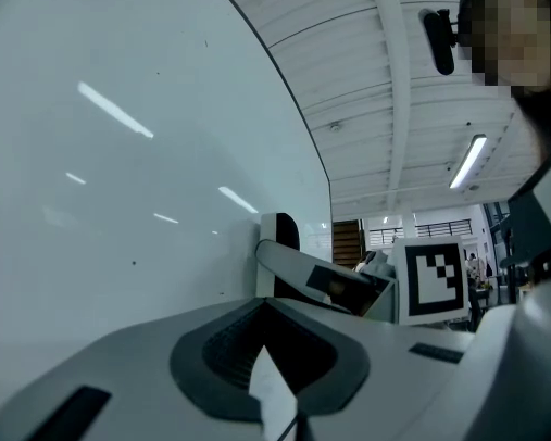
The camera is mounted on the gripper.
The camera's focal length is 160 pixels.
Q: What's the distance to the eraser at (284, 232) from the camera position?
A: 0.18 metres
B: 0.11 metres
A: A
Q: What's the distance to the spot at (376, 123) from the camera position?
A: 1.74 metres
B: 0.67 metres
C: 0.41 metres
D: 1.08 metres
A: A
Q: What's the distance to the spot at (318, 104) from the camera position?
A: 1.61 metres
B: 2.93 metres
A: A
